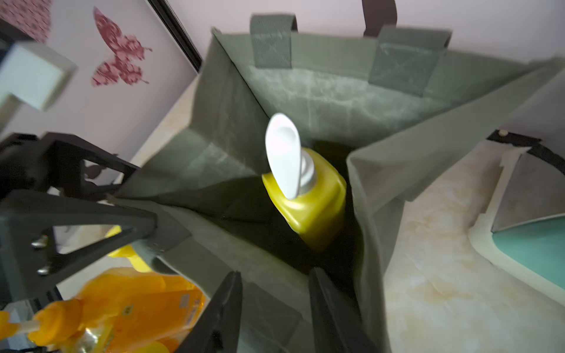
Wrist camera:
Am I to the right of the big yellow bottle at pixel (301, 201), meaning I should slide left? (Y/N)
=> N.
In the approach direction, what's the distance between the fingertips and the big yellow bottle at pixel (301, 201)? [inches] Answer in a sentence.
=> For the fingertips to be even with the big yellow bottle at pixel (301, 201), the arm must advance 3.3 in.
